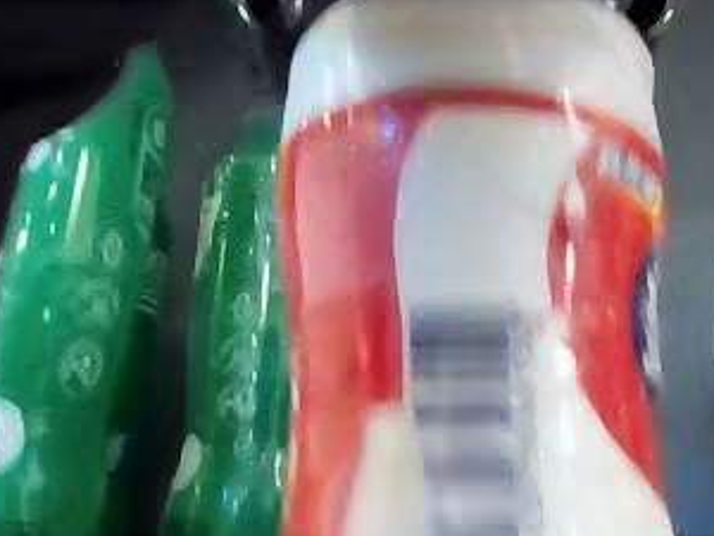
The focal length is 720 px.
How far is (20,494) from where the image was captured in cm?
20.6

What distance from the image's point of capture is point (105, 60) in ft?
0.245

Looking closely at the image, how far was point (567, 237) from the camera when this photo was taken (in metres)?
0.076

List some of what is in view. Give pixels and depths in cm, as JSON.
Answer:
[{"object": "red gum bottle", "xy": [470, 399], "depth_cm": 7.1}]

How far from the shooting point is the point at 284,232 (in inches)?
3.86

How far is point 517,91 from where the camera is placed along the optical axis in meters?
0.078

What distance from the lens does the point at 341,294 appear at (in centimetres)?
7.9

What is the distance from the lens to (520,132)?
0.252ft

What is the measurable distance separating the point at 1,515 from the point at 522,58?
0.190 meters

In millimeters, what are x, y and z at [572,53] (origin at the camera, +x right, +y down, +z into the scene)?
(26, -25, 81)

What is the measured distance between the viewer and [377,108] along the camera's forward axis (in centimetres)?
8.0

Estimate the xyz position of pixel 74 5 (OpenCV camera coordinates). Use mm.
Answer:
(-24, -23, 62)

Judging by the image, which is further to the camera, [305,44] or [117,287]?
[117,287]

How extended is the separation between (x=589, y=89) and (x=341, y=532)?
55 mm

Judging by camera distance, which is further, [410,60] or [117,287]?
[117,287]

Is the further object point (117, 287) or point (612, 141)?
point (117, 287)

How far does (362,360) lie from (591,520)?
2.6cm
